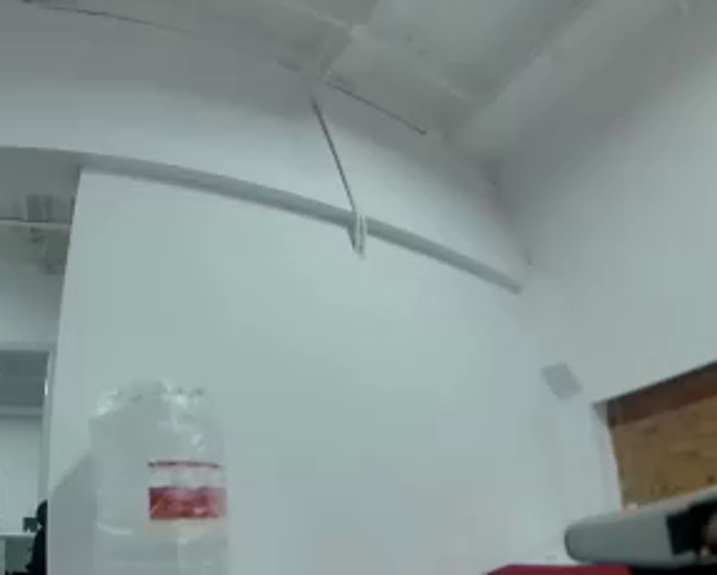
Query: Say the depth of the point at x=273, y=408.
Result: About 0.99 m from the camera.
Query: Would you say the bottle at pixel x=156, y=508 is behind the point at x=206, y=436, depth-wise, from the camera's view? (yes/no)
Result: No
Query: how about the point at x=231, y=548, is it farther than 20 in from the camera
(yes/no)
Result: Yes
